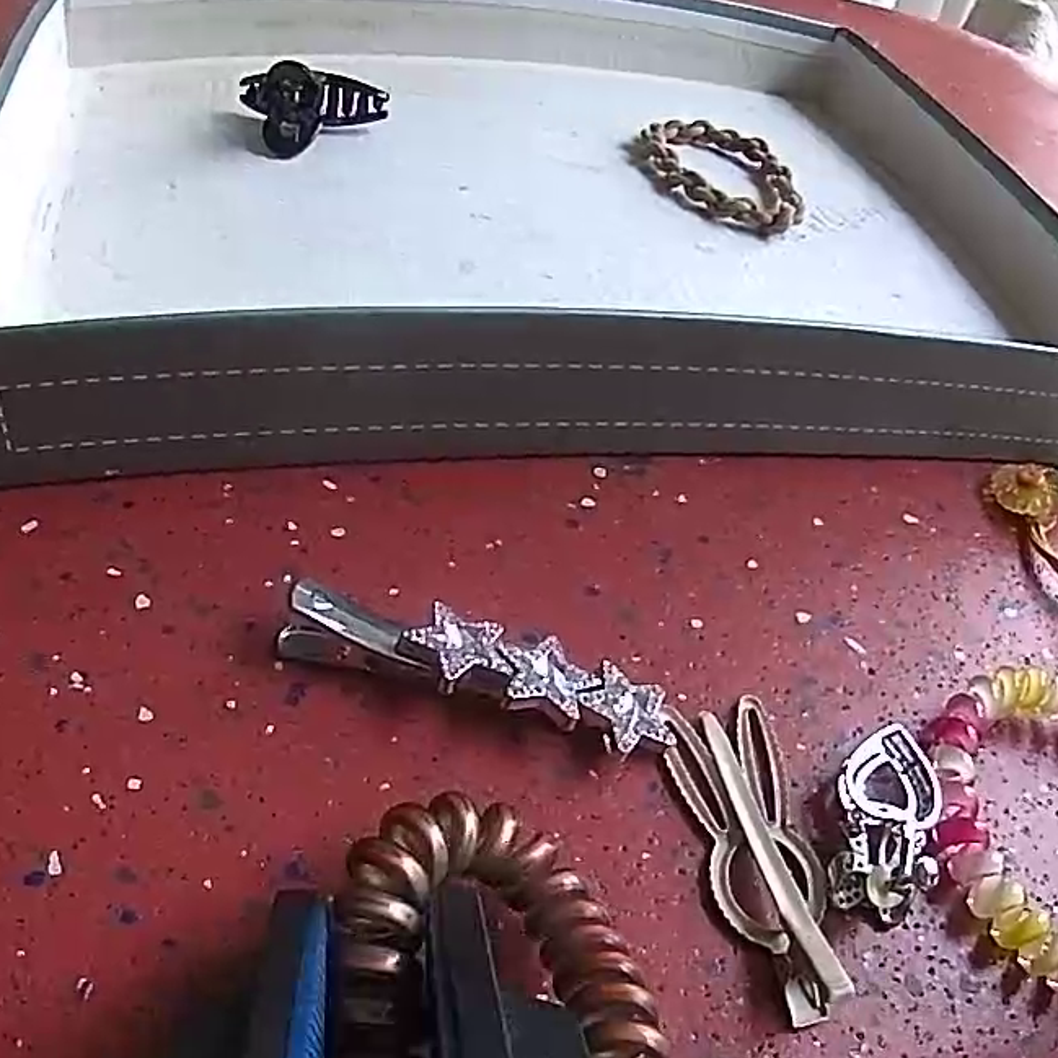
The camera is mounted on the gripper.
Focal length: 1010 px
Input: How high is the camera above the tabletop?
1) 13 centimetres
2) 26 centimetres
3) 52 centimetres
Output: 1) 13 centimetres
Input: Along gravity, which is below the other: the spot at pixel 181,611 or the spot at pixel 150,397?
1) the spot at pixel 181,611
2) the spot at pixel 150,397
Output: 1) the spot at pixel 181,611
